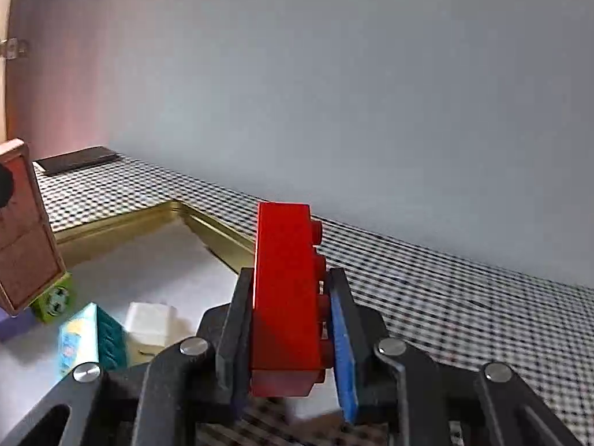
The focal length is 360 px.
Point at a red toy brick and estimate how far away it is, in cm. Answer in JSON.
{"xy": [284, 292], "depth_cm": 10.1}
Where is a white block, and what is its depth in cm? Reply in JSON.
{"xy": [149, 320], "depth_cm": 23.2}
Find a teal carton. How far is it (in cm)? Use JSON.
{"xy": [88, 337], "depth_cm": 17.9}
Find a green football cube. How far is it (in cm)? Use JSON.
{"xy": [53, 298], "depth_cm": 22.3}
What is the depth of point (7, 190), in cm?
10.6
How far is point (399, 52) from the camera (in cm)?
43.2
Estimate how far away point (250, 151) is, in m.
0.556
